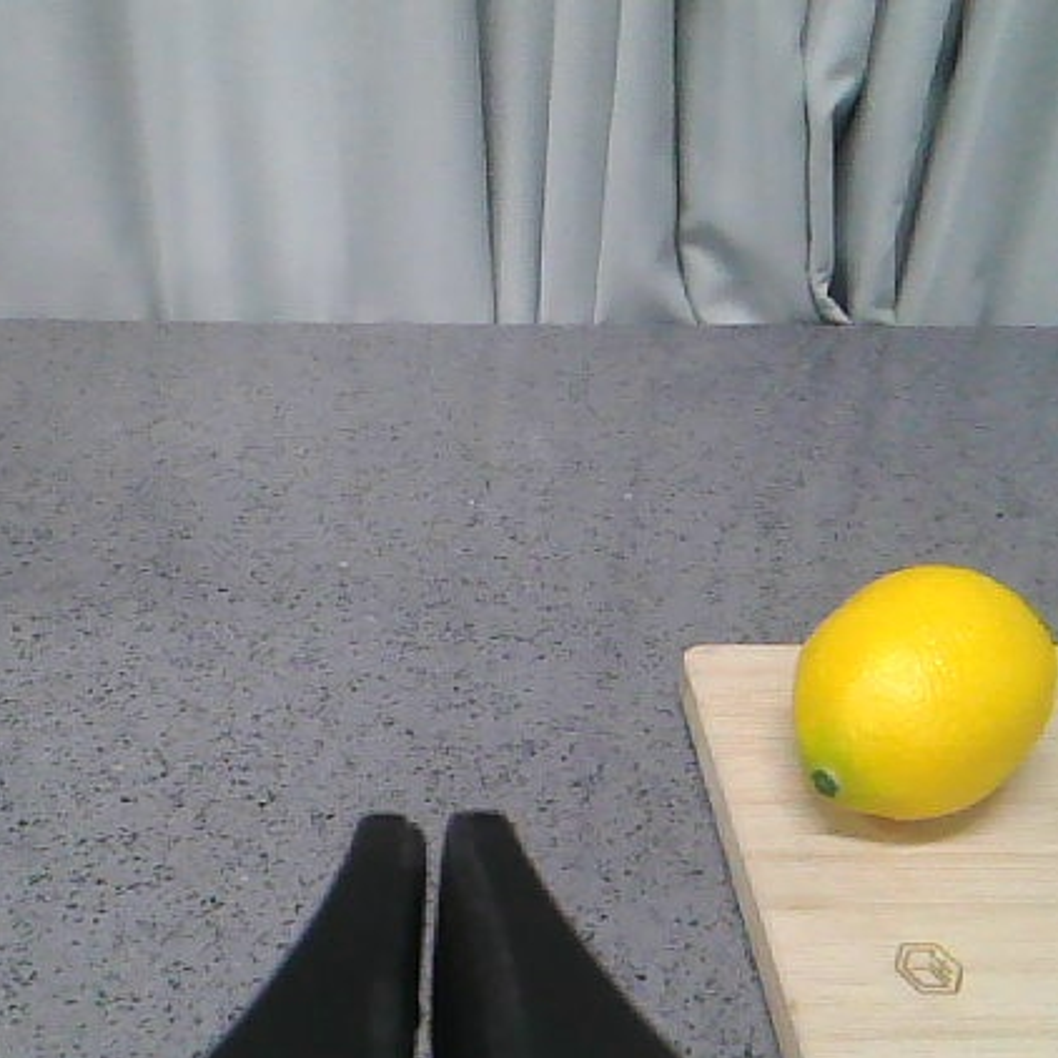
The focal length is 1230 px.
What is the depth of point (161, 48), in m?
0.650
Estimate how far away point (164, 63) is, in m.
0.654
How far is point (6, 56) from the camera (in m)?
0.644
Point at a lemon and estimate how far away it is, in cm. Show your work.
Location: (926, 683)
Opposite edges: (925, 565), (925, 818)
Apparent size = 818 - 565 = 253 px
Physical size ≈ 7.4 cm
Depth = focal length × physical size / apparent size = 1230 × 7.4 / 253 = 36.0 cm
